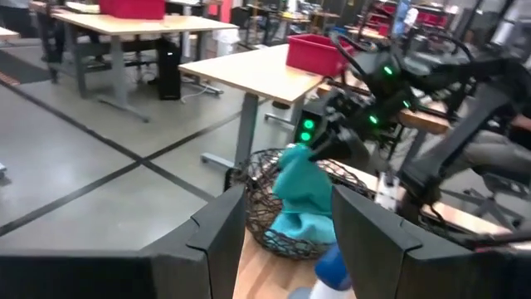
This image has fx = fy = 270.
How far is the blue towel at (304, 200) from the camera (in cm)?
51.9
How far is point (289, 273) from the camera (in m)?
0.52
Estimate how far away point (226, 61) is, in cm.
195.5
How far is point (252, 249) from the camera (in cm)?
55.2
